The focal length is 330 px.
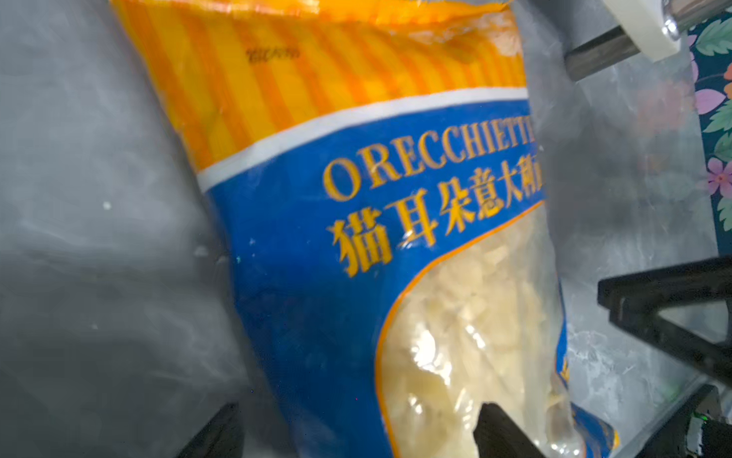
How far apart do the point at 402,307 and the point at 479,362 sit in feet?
0.117

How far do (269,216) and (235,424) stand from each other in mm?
53

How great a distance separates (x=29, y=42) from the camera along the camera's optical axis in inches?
3.87

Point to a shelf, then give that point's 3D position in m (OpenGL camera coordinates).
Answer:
(629, 8), at (0.167, 0.130, -0.213)

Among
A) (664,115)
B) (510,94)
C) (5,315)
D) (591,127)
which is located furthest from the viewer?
(664,115)

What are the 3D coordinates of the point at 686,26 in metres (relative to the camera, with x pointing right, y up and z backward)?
(0.220, 0.129, -0.231)

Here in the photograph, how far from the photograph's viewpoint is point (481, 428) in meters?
0.089

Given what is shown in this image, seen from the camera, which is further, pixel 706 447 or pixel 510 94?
pixel 706 447

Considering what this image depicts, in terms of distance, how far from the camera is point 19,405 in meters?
0.089

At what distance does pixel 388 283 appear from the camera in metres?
0.100

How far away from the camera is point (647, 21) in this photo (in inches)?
8.65

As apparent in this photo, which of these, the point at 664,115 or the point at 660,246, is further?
the point at 664,115

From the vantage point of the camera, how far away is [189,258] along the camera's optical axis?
116 mm

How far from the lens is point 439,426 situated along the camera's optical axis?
10.2 cm

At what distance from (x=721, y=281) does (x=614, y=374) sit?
0.194m

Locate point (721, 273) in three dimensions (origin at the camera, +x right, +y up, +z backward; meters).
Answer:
(0.137, -0.016, -0.129)

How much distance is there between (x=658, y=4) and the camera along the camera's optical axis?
8.78 inches

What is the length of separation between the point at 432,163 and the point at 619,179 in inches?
12.08
